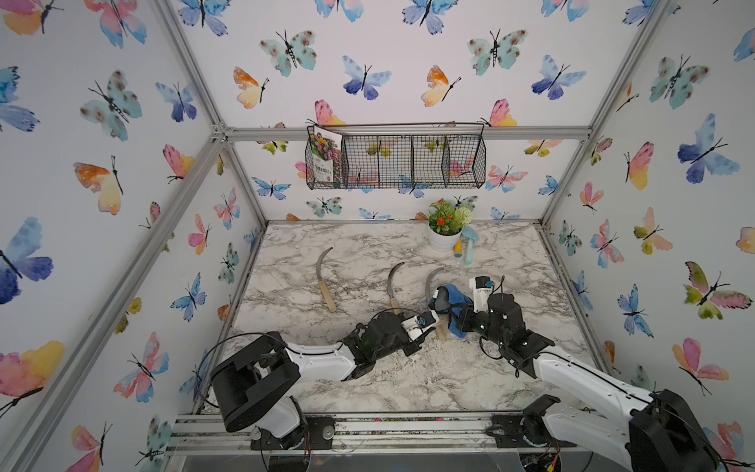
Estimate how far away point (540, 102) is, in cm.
89.5
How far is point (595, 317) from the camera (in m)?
0.996
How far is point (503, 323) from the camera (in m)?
0.649
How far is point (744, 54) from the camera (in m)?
0.553
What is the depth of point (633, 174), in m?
0.813
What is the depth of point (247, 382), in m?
0.460
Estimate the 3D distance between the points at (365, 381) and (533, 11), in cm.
105.9
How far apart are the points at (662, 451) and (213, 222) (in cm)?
114.6
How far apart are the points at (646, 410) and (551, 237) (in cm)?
89.8
